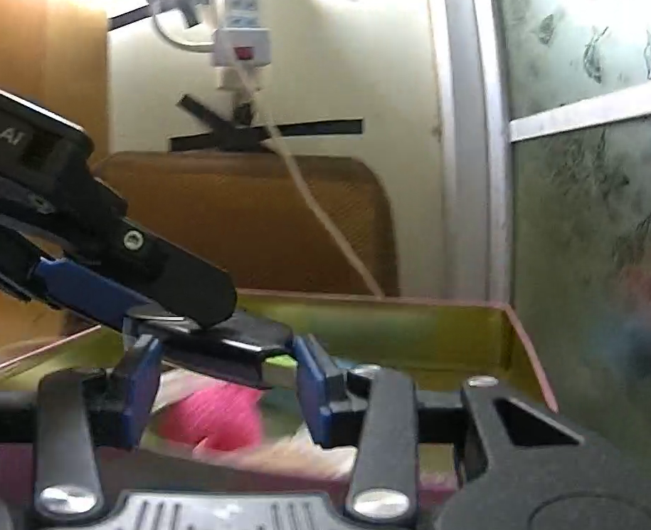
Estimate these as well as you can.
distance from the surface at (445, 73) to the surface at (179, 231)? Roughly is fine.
0.37 meters.
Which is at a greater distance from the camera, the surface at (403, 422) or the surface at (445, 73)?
The surface at (445, 73).
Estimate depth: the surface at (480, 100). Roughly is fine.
0.60 meters.
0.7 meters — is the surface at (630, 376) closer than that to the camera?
Yes.
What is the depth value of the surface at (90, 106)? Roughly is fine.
0.58 meters.
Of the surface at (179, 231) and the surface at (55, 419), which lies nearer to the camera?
The surface at (55, 419).
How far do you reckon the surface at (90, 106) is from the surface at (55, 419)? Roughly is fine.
0.60 meters.
